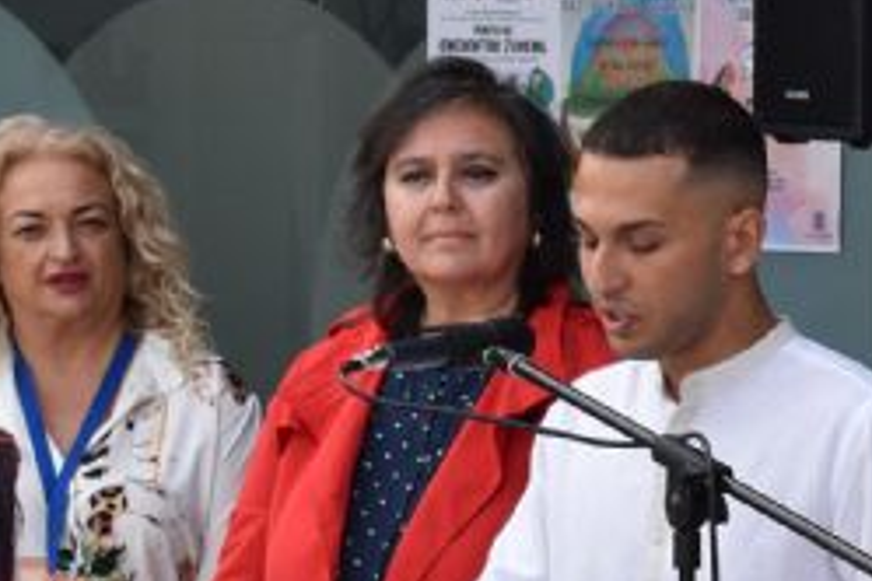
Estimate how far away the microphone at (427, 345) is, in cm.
674.8
